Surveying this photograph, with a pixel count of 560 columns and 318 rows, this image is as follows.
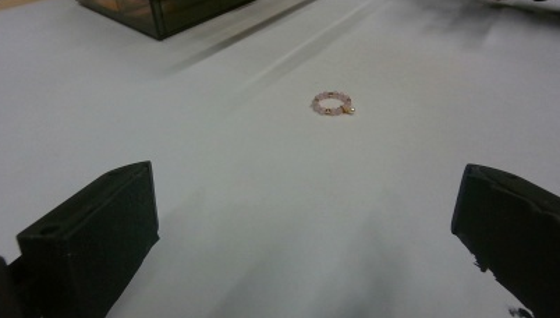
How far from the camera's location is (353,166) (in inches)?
7.05

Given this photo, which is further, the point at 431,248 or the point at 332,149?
the point at 332,149

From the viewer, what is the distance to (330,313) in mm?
123

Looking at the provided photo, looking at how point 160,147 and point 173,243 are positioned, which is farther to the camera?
point 160,147

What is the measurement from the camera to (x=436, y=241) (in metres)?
0.148

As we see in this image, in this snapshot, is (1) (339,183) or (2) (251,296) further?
(1) (339,183)

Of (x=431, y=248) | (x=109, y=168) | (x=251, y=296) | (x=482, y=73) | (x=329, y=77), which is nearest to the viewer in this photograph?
(x=251, y=296)

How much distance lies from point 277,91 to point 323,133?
0.054m

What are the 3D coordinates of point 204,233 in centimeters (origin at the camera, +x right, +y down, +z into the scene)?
(-3.6, 3.6, 14.3)

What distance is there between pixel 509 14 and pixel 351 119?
1.027 ft

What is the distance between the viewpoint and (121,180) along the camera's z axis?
7.5 cm

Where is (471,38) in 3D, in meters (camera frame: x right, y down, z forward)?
(0.198, -0.125, 0.315)

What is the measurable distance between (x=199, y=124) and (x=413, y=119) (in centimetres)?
14.7

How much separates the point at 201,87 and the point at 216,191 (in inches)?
3.93

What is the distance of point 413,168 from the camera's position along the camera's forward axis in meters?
0.182

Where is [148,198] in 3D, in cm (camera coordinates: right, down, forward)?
(-3.7, 1.1, 8.5)

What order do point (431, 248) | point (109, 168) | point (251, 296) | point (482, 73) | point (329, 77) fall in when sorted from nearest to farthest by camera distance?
1. point (251, 296)
2. point (431, 248)
3. point (109, 168)
4. point (329, 77)
5. point (482, 73)

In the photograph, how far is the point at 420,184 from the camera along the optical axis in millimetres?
173

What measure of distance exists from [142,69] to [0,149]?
0.108 m

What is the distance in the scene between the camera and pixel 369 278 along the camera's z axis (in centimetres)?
13.4

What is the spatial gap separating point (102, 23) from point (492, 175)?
341mm

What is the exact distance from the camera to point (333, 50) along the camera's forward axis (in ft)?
0.913

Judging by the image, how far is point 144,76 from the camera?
232 mm
